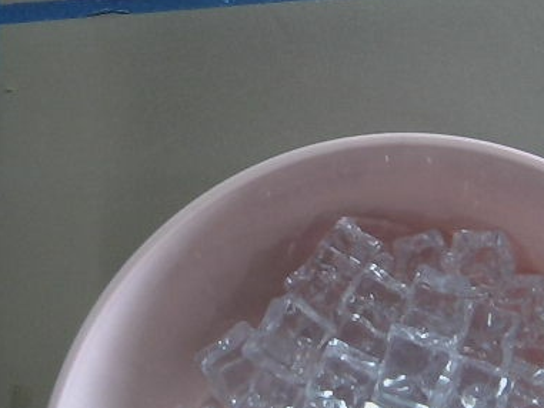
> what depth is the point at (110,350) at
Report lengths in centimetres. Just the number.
20.0
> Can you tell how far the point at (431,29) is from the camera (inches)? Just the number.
11.5
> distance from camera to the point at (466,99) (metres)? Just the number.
0.286
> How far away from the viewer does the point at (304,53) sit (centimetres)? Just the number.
29.7
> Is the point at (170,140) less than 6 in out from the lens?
no
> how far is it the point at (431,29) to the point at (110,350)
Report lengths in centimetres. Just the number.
19.4
